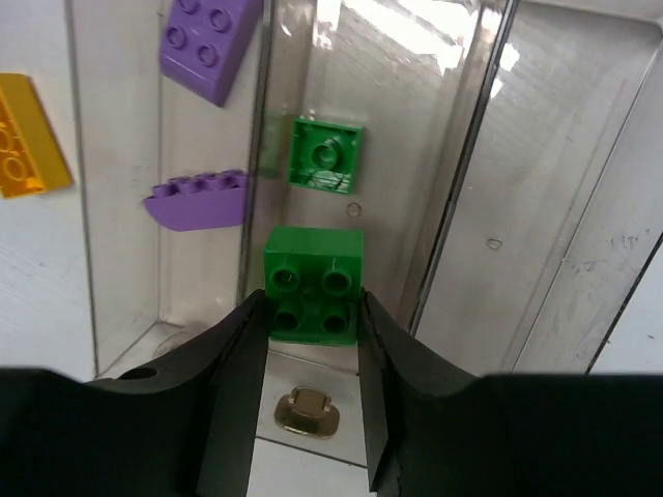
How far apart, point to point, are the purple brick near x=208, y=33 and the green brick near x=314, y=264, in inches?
4.8 inches
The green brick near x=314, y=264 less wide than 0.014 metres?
No
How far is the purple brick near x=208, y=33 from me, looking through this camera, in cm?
18.0 centimetres
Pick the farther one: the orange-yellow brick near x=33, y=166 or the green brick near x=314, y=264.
The orange-yellow brick
